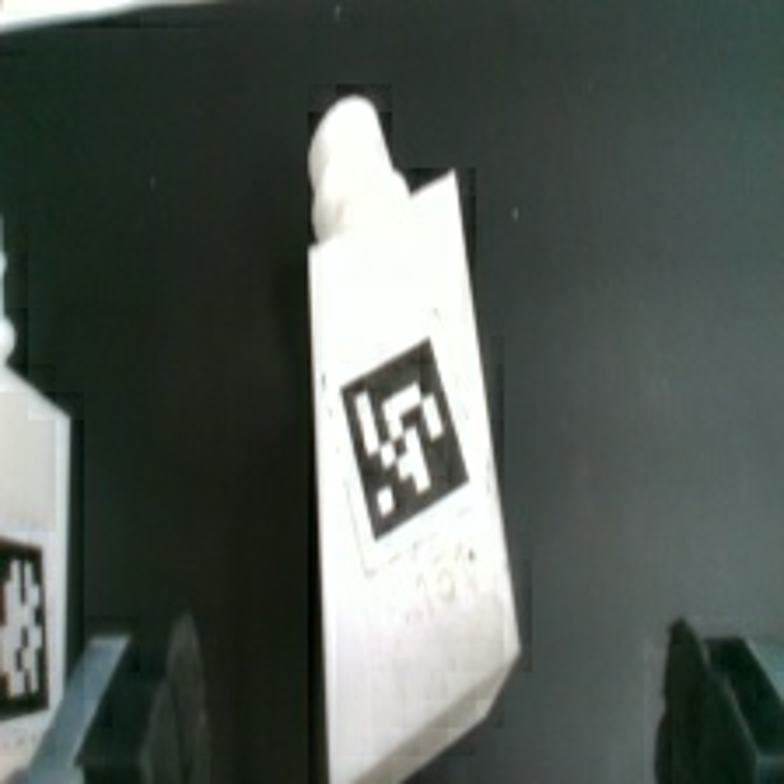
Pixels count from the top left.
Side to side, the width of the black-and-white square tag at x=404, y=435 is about 1.9 cm.
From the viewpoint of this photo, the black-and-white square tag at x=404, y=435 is 10.6 cm away.
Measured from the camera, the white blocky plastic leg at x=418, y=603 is 9.8 cm away.
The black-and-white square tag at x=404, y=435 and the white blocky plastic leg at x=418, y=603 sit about 1.9 cm from each other.
